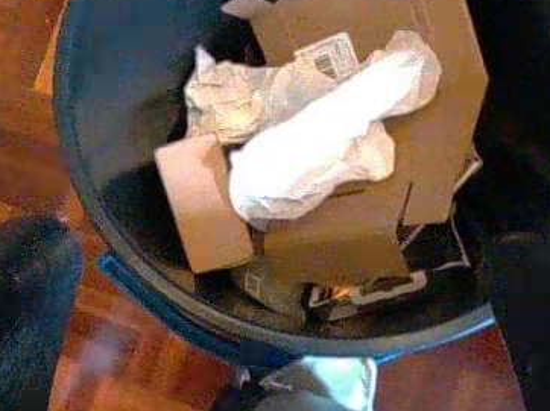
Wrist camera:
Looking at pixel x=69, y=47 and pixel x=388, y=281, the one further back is pixel x=388, y=281.
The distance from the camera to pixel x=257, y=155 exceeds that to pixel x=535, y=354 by 28 cm.
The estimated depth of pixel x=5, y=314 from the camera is 7 cm.
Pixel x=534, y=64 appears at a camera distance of 37 cm.
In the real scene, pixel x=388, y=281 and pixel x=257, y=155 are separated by 12 cm, point to point.
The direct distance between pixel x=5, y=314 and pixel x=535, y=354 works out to 7 cm.
